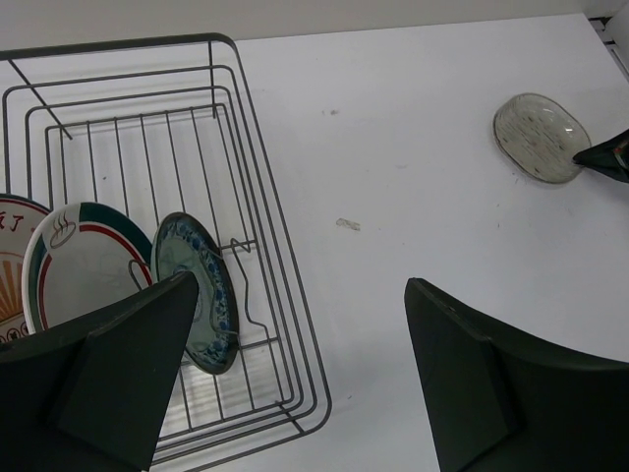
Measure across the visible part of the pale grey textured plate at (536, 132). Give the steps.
Physical size: about 14.5 cm
Edge pixels: (504, 104), (579, 171)
Apparent size = sqrt((579 - 504)^2 + (171 - 104)^2) = 101 px
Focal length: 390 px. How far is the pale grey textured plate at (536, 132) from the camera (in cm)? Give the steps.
Depth = focal length * physical size / apparent size = 390 * 14.5 / 101 = 56.0 cm
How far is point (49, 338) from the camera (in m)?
0.083
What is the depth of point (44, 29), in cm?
46.7
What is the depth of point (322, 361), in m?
0.417
